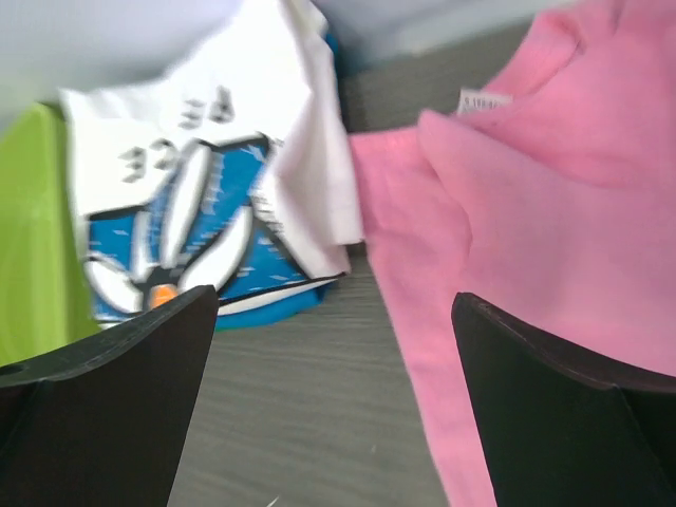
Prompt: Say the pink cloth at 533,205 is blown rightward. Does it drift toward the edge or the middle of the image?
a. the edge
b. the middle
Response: a

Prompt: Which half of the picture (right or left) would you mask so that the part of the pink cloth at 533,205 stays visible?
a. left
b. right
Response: a

